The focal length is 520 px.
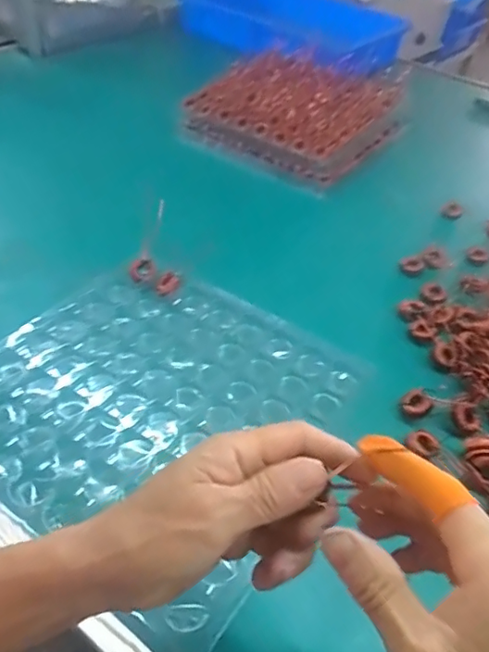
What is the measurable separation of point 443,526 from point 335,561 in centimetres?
4.7

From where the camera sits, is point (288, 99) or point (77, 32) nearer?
point (288, 99)

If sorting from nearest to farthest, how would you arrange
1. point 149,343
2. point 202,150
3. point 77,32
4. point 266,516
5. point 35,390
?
point 266,516 < point 35,390 < point 149,343 < point 202,150 < point 77,32

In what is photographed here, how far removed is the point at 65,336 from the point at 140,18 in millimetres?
927

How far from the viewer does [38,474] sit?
0.383 m

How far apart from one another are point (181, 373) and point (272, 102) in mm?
506

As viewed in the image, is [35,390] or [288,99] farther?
[288,99]

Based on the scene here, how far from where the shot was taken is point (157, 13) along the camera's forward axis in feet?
3.784

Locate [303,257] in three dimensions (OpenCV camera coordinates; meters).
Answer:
(0.074, -0.087, 0.660)

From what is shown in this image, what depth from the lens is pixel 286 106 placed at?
0.785 metres

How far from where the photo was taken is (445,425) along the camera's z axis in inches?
17.92

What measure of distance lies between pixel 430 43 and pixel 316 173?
1.131m

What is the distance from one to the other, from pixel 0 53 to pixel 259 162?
0.592 meters

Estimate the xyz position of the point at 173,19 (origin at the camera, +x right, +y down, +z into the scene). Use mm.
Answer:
(-154, -663, 1136)

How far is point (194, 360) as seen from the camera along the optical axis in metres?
0.486

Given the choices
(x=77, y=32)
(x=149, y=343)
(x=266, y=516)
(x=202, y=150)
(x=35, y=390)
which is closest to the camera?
(x=266, y=516)

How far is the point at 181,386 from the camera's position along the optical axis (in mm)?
462

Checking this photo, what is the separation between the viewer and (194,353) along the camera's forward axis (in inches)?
19.38

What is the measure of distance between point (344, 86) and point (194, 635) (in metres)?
0.802

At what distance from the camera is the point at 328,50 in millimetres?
928

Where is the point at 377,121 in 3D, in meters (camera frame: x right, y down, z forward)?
(0.200, -0.307, 0.789)

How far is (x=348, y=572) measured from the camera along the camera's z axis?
221 mm

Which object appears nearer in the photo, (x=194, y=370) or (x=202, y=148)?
(x=194, y=370)
